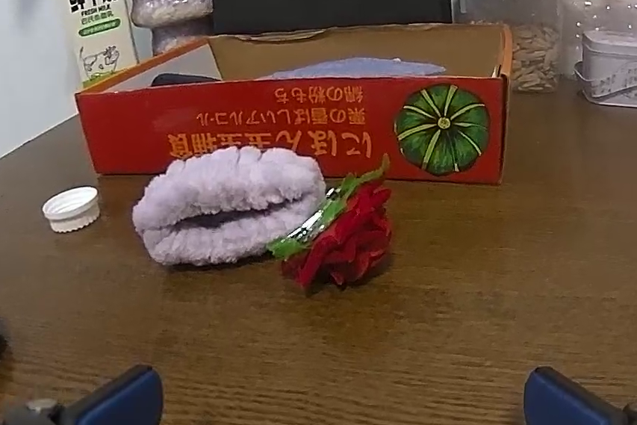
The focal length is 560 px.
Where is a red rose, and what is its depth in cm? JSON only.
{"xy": [349, 249], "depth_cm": 23.6}
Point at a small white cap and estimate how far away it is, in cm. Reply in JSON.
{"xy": [72, 209], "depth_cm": 33.5}
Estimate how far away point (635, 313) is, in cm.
22.0
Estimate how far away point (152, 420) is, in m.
0.12
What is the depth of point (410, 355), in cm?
21.5
